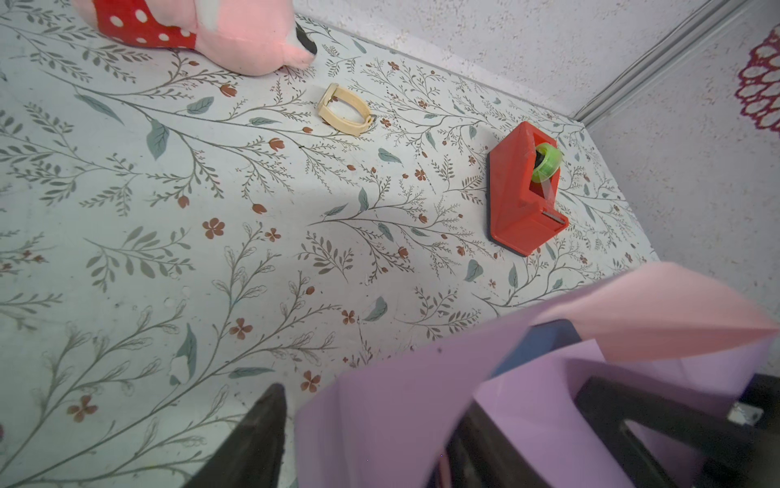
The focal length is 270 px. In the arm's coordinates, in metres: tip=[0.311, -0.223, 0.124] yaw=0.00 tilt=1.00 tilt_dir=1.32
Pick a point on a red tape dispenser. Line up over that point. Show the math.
Red tape dispenser: at (524, 161)
Where the gripper would land: (302, 398)
Offset right in the image ≈ 0.235 m
Offset up in the image ≈ 0.236 m
Image right, in the arm's axes = (cos(yaw), sin(yaw)) = (cos(0.00), sin(0.00)) = (1.000, 0.000)
Image up, in the arm's axes = (-sin(yaw), cos(yaw)) = (0.000, 1.000)
Move = offset right * image right + offset up * image up = 0.235 * (1.000, 0.000) + 0.236 * (0.000, 1.000) = (0.235, 0.236) m
Goal = tip + move = (0.311, -0.223) + (0.235, 0.236) = (0.546, 0.013) m
Distance to move = sqrt(0.235^2 + 0.236^2) = 0.333 m
Already lined up (within 0.02 m)? 0.333 >= 0.02, so no
